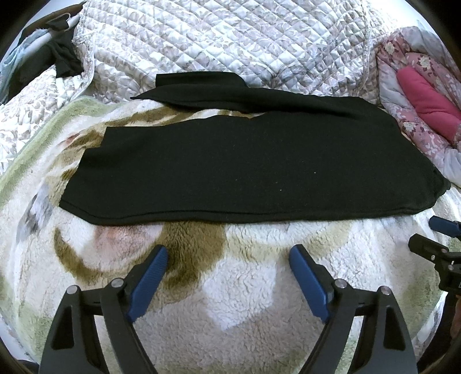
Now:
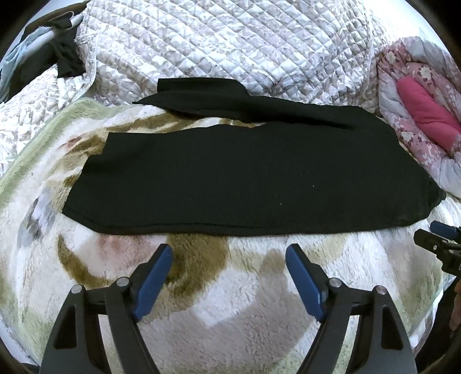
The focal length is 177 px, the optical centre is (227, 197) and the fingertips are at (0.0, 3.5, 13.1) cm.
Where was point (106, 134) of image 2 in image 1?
[104, 128]
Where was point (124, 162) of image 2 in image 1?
[121, 154]
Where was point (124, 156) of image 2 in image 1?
[121, 148]
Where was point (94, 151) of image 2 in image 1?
[92, 145]
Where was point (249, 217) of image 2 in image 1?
[248, 203]
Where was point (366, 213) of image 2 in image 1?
[370, 200]
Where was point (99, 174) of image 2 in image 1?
[96, 168]
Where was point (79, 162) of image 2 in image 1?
[77, 156]
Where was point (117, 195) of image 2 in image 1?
[114, 186]
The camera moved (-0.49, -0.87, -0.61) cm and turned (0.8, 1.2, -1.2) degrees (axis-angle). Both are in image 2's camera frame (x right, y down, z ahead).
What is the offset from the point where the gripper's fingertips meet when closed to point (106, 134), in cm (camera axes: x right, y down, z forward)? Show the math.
Match in image 1: (104, 128)
Lens distortion: too large to triangulate
Depth ~ 20.0 cm
Right of the camera ~ -17.6 cm
Down from the camera ~ -9.2 cm
Offset = (right, down, depth) - fingertips = (-17.6, -9.2, 20.0) - (0.0, 3.5, 13.1) = (-17.6, -12.7, 6.9) cm
Is that point where the fingertips would close? no
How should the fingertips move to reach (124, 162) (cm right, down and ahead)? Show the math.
Match in image 1: (121, 154)
Lens distortion: too large to triangulate
Depth ~ 17.8 cm
Right of the camera ~ -12.1 cm
Down from the camera ~ -4.1 cm
Offset = (right, down, depth) - fingertips = (-12.1, -4.1, 17.8) - (0.0, 3.5, 13.1) = (-12.1, -7.6, 4.7) cm
Is that point where the fingertips would close? no
